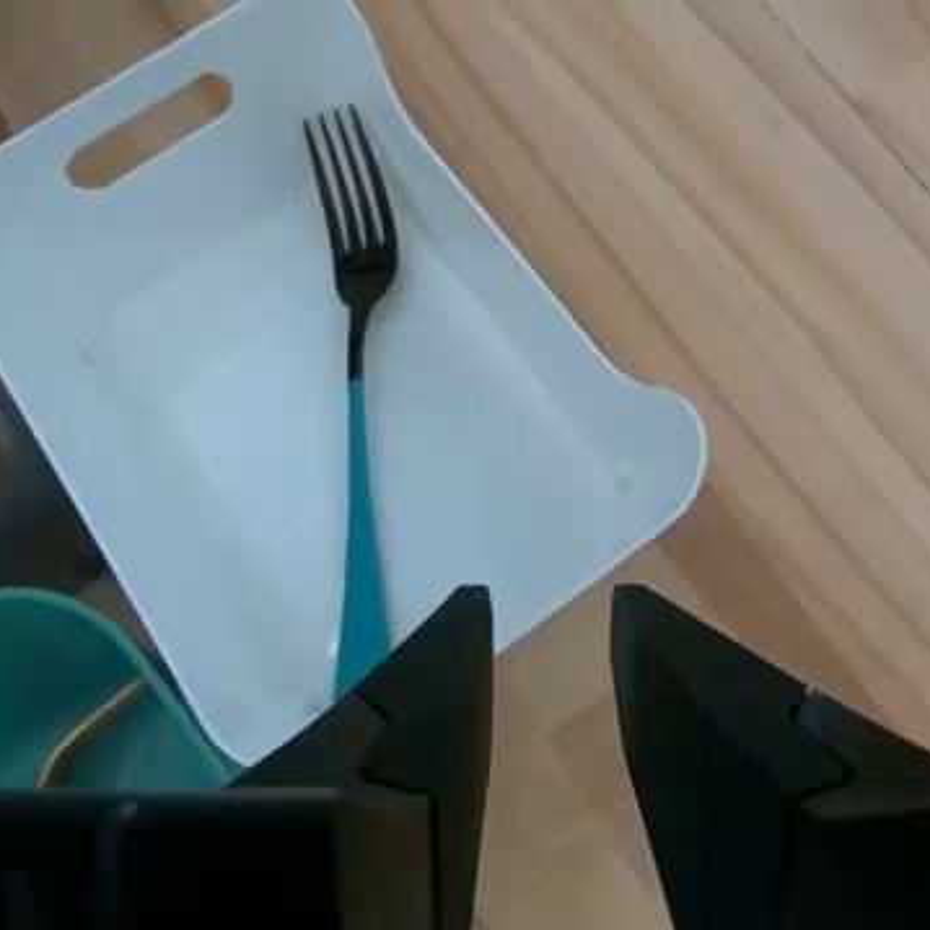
fingertip-nearest of the blue-handled fork, the white tray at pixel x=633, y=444	The white tray.
